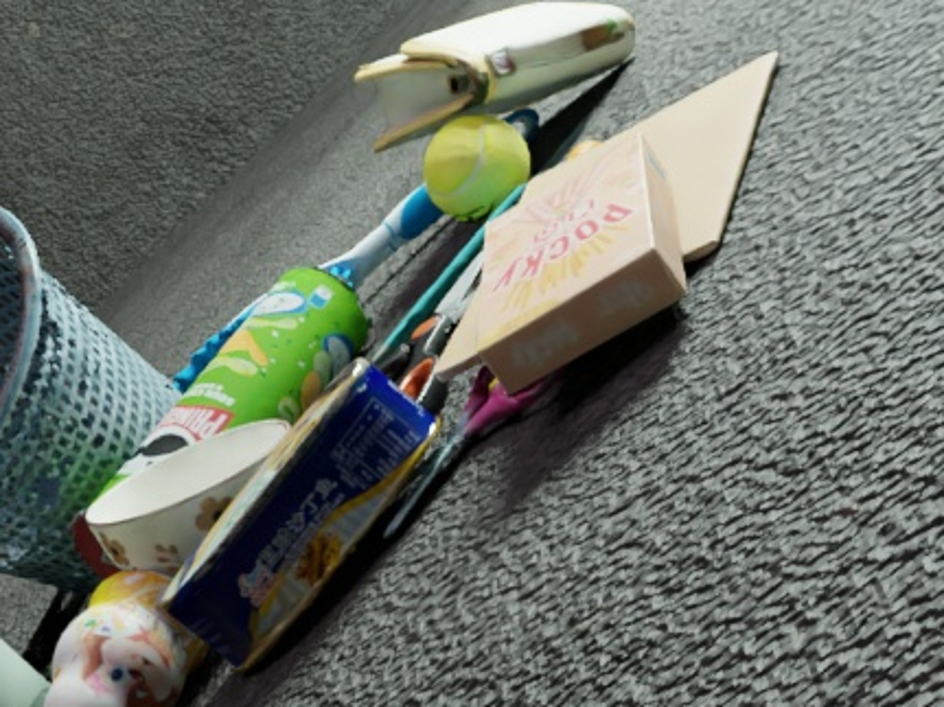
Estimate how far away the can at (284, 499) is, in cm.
91.2
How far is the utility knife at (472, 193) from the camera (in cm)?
117.0
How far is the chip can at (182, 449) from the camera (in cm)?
120.7
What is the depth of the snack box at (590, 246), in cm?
87.2
